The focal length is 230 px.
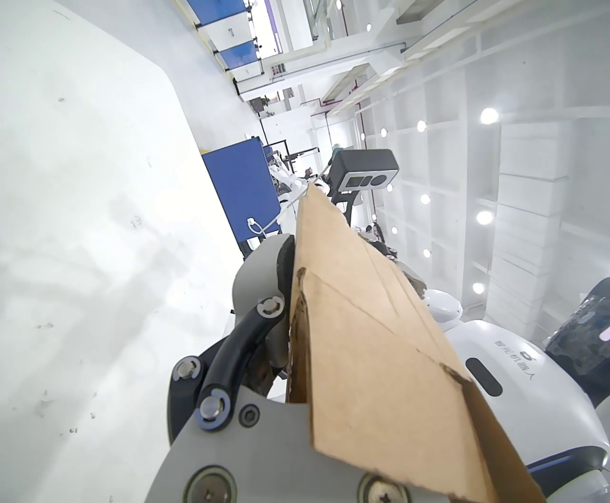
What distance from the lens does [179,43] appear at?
280.4cm

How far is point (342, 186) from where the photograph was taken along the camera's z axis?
9.55 inches

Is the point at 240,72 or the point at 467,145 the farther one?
the point at 240,72

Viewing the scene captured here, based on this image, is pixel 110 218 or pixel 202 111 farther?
pixel 202 111

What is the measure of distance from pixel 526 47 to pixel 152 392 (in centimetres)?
671.4

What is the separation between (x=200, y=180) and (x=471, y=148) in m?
6.674

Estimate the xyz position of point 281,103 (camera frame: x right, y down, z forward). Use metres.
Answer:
(-0.465, -4.765, 6.921)

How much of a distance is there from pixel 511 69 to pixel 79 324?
6.803 metres

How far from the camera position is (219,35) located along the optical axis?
14.484 feet

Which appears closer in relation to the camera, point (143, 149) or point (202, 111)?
point (143, 149)

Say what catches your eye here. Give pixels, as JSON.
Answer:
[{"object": "carton", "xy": [381, 344]}]

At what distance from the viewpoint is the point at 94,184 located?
269mm

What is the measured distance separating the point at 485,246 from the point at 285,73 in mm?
7069

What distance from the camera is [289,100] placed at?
6907mm

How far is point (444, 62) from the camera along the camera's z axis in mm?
5109

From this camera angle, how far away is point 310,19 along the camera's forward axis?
18.753 ft

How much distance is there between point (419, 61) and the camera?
5.682 metres

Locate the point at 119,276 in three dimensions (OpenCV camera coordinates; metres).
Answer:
(-0.219, 0.024, 0.273)
